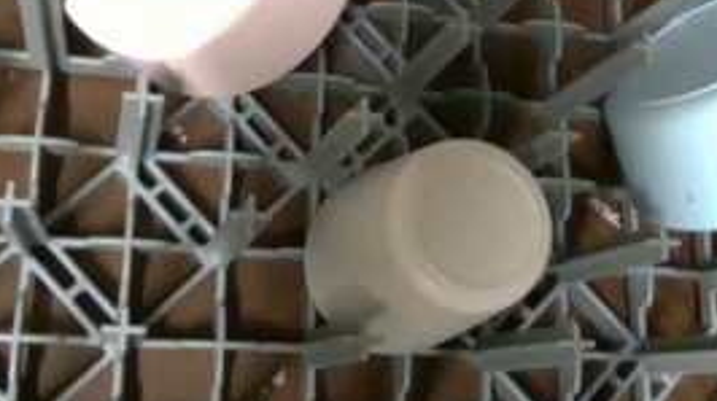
Depth of pixel (141,60) from the viewer?

29.6 cm.

Now find how far pixel (324,308) is from pixel (216,60).

10.5 cm.

What is the distance between the camera and pixel (659,257)?

32.4 cm.

Could you check if pixel (114,378) is closer to the camera than 69 cm? Yes or no?

Yes.

How far back from the lens is pixel (324,308)?

34.0 cm.

Relative to the camera, is pixel (106,192) farther off than pixel (216,60)? Yes or no?

Yes.

Give me the depth of pixel (351,394).

36.6 cm.

